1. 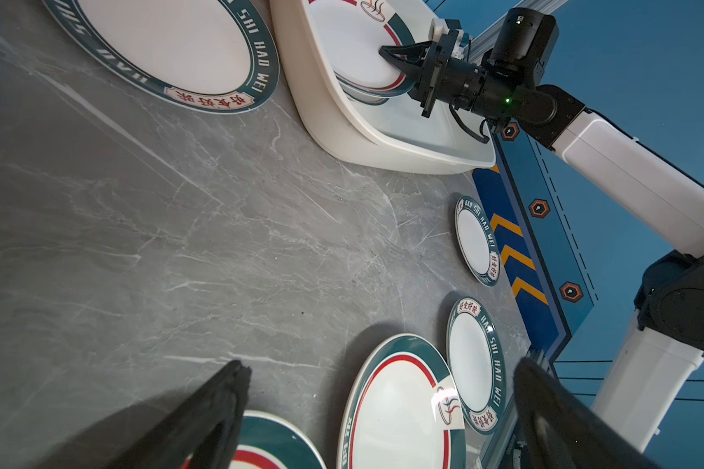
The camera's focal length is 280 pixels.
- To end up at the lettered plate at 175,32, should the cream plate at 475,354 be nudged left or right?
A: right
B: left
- B
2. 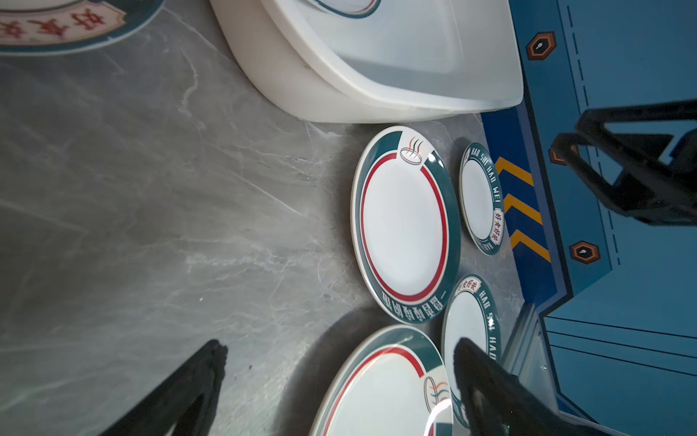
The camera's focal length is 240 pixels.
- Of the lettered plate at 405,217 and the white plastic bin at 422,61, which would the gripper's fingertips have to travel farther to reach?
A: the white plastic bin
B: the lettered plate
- A
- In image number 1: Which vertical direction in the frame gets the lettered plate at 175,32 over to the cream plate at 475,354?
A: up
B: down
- B
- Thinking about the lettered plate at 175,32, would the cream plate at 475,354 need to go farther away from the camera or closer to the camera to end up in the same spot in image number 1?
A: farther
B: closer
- B
